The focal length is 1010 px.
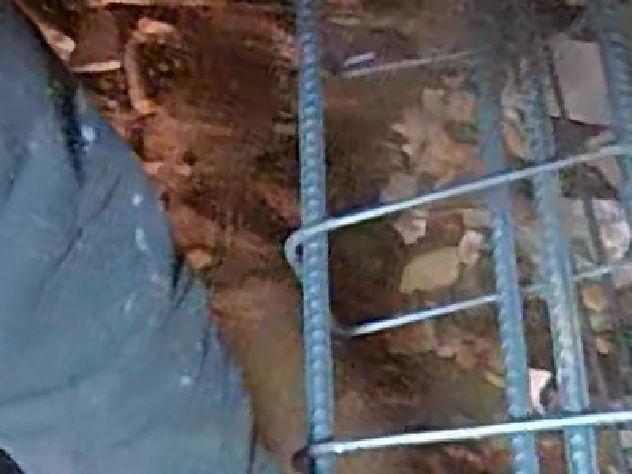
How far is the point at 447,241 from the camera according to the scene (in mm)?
1484

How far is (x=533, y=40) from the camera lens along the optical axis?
65.34 inches

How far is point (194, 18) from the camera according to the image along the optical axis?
1815 mm

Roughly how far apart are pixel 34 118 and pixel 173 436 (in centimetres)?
12.9

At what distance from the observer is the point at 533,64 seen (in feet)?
5.416

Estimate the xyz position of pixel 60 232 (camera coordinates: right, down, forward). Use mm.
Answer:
(-83, -1, 342)

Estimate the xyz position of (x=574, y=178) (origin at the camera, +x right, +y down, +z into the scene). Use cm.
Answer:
(38.5, -8.7, 150.0)

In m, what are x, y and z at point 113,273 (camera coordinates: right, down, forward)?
(-0.070, 0.013, 0.359)

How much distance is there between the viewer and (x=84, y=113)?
1.124ft

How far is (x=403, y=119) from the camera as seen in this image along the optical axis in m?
1.614

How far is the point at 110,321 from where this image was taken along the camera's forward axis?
36.1 centimetres

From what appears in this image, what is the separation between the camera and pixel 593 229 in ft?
4.727

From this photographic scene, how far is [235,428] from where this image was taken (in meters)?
0.400
